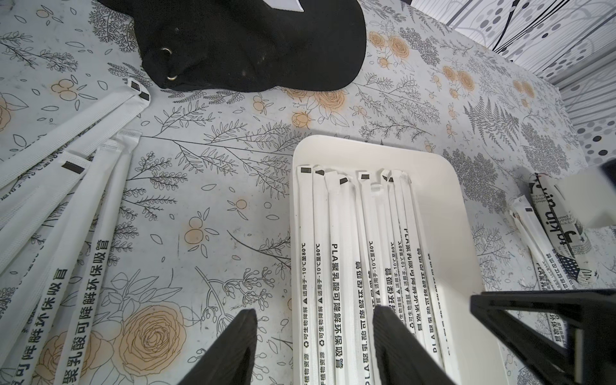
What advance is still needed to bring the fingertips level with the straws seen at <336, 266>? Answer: 80 mm.
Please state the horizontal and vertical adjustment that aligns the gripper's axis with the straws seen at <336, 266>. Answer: Right: 22 mm, down: 51 mm.
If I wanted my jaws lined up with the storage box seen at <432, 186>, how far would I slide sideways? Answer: Right: 139 mm.
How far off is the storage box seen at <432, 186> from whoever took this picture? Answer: 246 mm.
